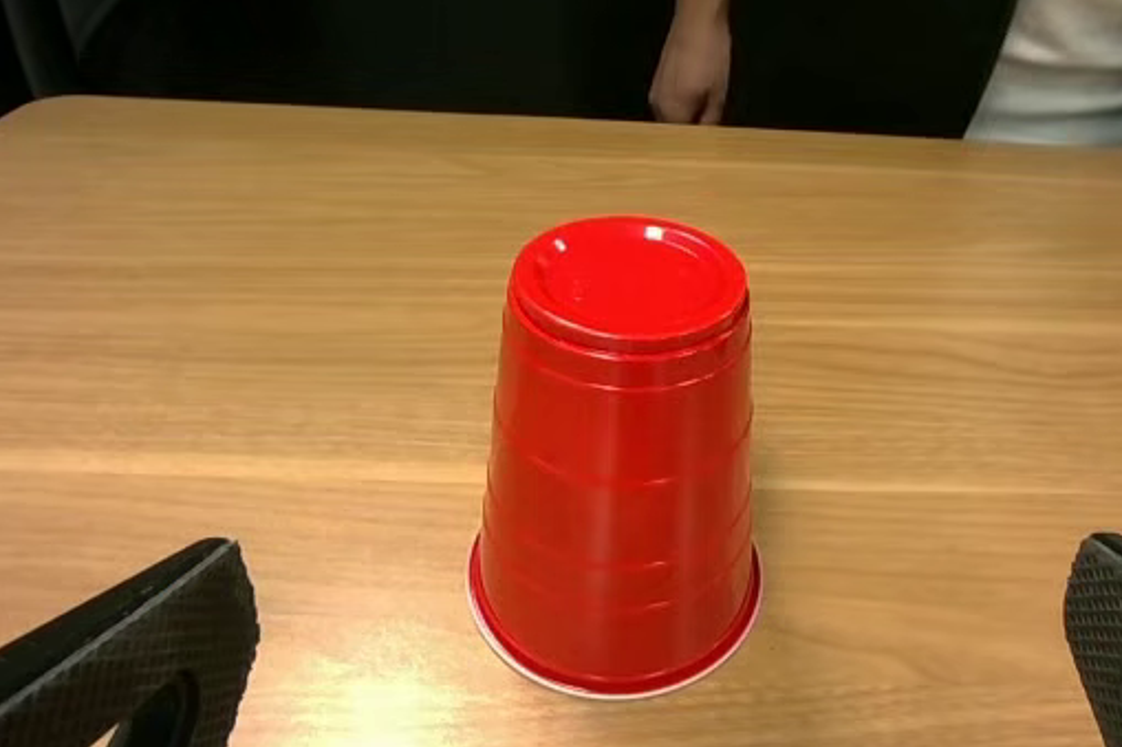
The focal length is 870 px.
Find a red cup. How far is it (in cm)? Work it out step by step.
Location: (616, 567)
Opposite edges: (615, 219), (615, 697)
Size in pixels = 697 - 219 = 478 px
True size: about 13.7 cm
Distance from the camera = focal length * true size / size in pixels = 870 * 13.7 / 478 = 24.9 cm
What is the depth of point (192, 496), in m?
0.300
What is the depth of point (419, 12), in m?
0.621
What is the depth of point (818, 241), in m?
0.487
